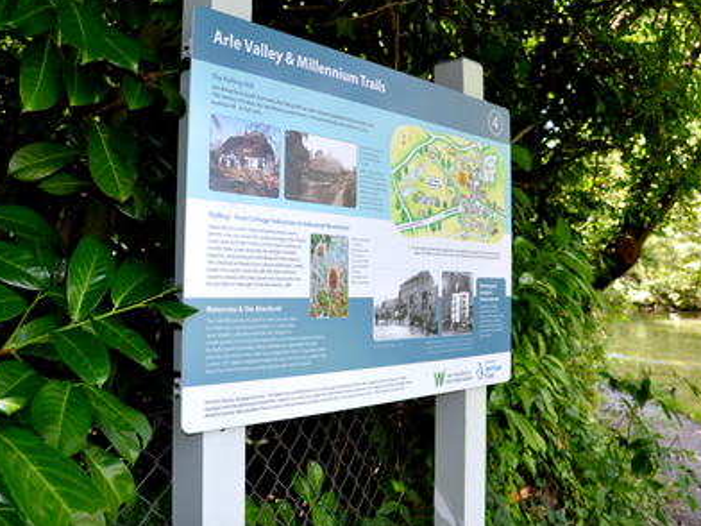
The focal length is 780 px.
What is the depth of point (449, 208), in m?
1.69
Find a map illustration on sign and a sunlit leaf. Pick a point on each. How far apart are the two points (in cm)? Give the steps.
Map illustration on sign: at (446, 186), depth ≈ 168.7 cm
Sunlit leaf: at (8, 263), depth ≈ 110.0 cm
Offset across the image ≈ 72.3 cm
Depth offset = 168.7 − 110.0 = 58.7 cm
Distance = √(offset across the image² + depth offset²) = √(72.3² + 58.7²) = 93.1 cm
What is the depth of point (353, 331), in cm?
144.2
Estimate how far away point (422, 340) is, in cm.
158.9
